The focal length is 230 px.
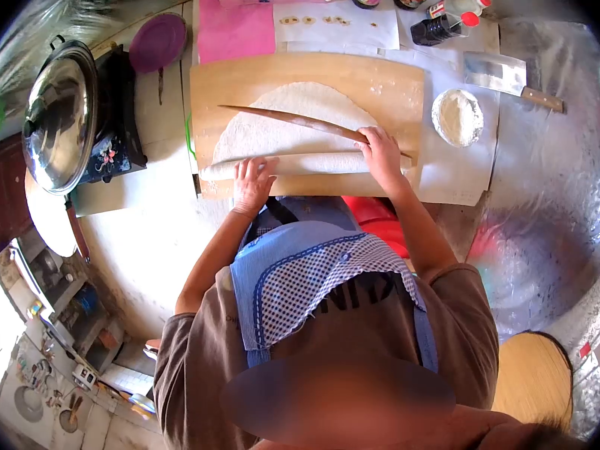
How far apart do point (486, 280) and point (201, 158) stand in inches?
36.05

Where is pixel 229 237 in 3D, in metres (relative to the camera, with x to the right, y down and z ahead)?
(-0.137, 0.023, 0.438)

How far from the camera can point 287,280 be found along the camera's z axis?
9.74 inches

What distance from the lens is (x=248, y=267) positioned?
0.272 meters

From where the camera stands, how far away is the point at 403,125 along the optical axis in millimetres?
485

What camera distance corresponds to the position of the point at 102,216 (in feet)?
4.580

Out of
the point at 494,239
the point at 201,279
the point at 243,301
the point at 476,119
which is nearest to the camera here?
the point at 243,301

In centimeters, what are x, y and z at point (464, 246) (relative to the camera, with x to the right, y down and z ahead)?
(61.2, 7.4, 70.3)

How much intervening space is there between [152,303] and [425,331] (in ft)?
8.108

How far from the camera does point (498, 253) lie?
0.509m

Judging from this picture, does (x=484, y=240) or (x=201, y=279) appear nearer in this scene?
(x=201, y=279)

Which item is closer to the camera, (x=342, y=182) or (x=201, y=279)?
(x=201, y=279)

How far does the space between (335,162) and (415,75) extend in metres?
0.312

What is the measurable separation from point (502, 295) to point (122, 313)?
3.254 meters

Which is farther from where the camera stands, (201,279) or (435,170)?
(435,170)

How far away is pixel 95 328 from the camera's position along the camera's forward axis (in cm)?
171.2

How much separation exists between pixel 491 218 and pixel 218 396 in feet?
2.645

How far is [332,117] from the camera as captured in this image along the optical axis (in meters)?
0.478

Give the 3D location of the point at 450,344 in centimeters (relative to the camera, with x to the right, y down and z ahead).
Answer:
(15.7, 12.2, 17.8)

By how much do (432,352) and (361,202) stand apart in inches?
44.72

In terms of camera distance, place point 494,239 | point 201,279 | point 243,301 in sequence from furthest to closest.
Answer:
point 494,239 → point 201,279 → point 243,301

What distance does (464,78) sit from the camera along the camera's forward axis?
1.342ft

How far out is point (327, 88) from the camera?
0.457m
